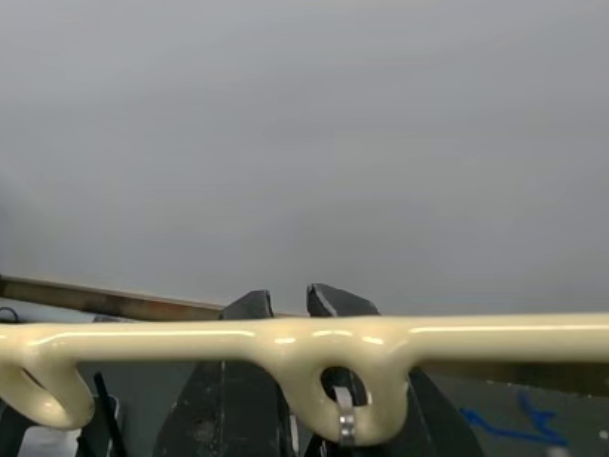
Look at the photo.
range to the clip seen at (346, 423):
0.066 meters.
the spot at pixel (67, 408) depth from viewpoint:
0.070 meters.
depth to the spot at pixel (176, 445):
0.063 meters.
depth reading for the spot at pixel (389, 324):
0.064 meters.
